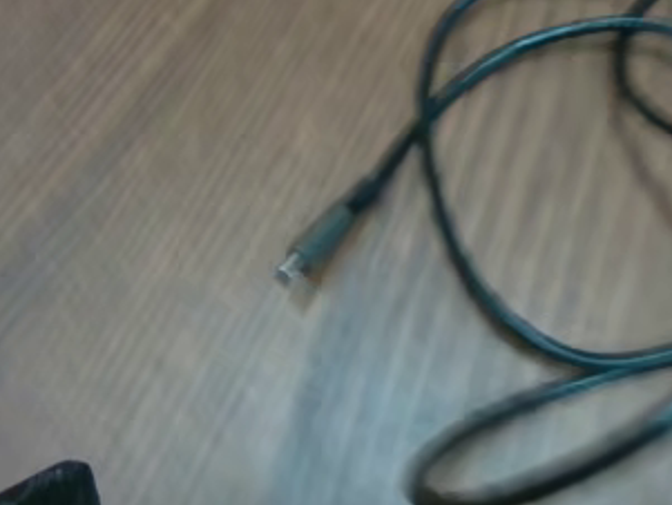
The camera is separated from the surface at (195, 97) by 26 centimetres.
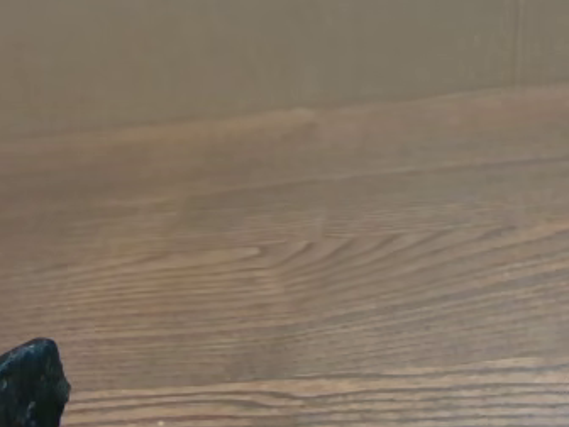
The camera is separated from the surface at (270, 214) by 45 centimetres.
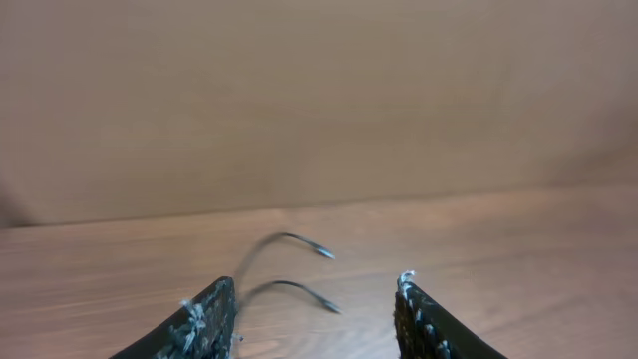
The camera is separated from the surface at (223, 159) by 55 centimetres.
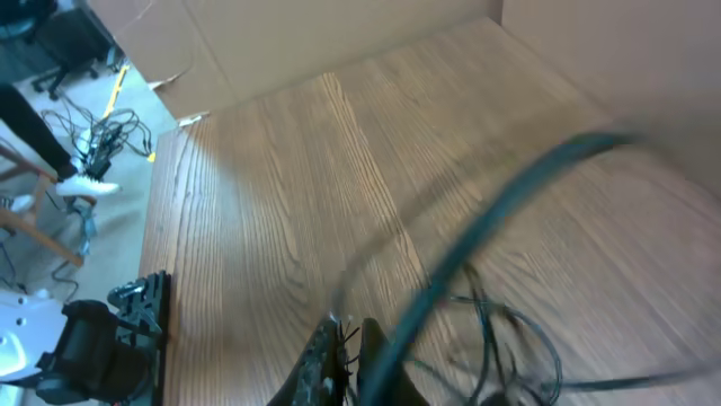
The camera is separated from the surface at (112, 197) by 214 centimetres.
